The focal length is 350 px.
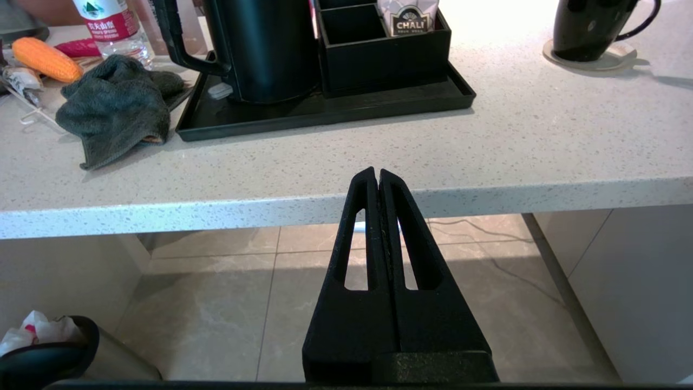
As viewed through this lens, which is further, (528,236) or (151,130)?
(528,236)

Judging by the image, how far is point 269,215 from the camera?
0.350 meters

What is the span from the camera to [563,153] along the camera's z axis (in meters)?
0.358

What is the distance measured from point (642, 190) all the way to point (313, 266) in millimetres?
1152

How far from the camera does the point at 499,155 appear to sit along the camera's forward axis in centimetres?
36.3

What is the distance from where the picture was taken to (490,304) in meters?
1.183

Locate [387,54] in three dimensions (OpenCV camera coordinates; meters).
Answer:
(0.052, -0.185, 0.451)

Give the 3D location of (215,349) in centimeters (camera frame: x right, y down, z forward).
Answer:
(-43.7, 50.1, 116.3)

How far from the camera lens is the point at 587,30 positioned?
46.0 centimetres

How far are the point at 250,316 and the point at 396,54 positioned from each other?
1.073m

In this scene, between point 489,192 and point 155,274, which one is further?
point 155,274

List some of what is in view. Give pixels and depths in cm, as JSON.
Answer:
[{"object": "kettle", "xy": [265, 49], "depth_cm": 42.3}]

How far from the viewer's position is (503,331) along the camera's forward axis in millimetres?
1120

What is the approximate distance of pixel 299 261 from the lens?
1.395 meters

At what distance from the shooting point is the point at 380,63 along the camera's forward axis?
18.00 inches

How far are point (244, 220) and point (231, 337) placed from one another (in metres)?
0.990

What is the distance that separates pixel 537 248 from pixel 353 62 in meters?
1.183
